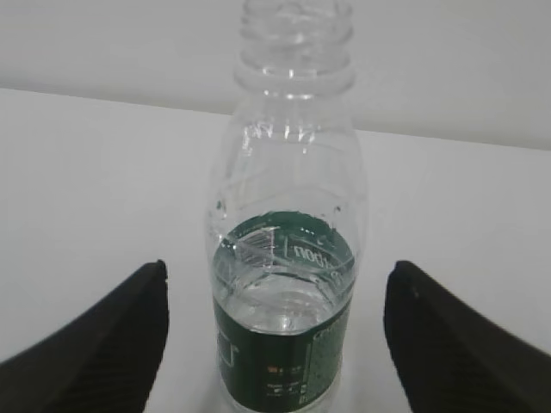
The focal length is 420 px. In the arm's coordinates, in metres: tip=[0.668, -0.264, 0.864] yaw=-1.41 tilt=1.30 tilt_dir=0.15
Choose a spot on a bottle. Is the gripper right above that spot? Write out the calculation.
Bottle: at (267, 353)
Spot straight below the gripper: (268, 353)
Error right in the picture ≈ -0.001 m
Error up in the picture ≈ 0.002 m
Picture right, in the arm's axes = (cos(yaw), sin(yaw)) = (cos(-1.41), sin(-1.41)) = (0.160, -0.987)
Picture up, in the arm's axes = (-sin(yaw), cos(yaw)) = (0.987, 0.160)
Move = error right × picture right + error up × picture up = -0.001 × (0.160, -0.987) + 0.002 × (0.987, 0.160) = (0.002, 0.001) m
New position = tip + move = (0.668, -0.264) + (0.002, 0.001) = (0.670, -0.263) m
Distance to move = √(0.002² + 0.001²) = 0.002 m
Lined up (within 0.02 m)? 0.002 < 0.02, so yes
